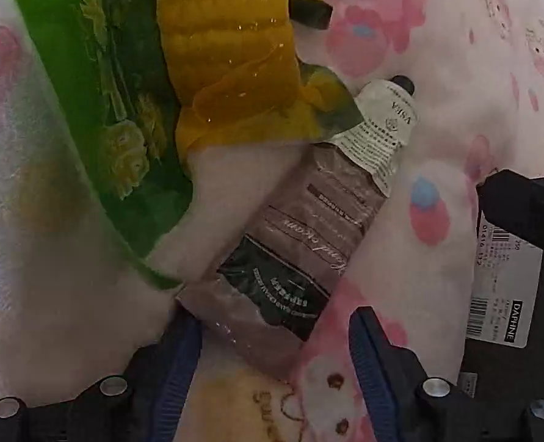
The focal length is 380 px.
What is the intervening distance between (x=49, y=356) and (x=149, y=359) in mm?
30

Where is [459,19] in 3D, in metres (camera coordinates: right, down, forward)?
(0.110, -0.119, 0.178)

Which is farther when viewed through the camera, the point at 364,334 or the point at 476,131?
the point at 476,131

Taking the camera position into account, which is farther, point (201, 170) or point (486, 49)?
point (486, 49)

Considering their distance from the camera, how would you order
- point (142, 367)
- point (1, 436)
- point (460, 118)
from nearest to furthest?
point (1, 436) < point (142, 367) < point (460, 118)

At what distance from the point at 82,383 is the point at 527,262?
23.4 centimetres

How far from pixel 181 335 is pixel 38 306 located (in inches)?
1.59

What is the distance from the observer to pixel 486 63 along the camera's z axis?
201mm

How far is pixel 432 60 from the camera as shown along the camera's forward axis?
6.47 inches

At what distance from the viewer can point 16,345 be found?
7.9cm

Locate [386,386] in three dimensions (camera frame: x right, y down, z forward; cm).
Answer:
(2.7, 3.9, 8.0)

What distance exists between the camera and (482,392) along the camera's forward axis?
0.189 meters

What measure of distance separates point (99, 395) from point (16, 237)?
4.5 cm

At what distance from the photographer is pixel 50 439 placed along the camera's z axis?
6.1cm

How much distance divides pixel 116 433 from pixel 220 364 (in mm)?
52

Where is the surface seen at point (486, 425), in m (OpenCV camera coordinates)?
(0.048, 0.046, 0.064)

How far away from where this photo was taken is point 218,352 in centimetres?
11.3

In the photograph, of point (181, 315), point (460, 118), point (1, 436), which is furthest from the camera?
point (460, 118)

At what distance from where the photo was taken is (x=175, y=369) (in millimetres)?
87

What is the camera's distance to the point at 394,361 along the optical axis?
8.7 centimetres

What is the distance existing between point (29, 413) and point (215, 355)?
6.1 centimetres

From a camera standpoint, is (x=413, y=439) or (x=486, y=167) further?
(x=486, y=167)

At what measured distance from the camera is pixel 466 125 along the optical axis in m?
0.183
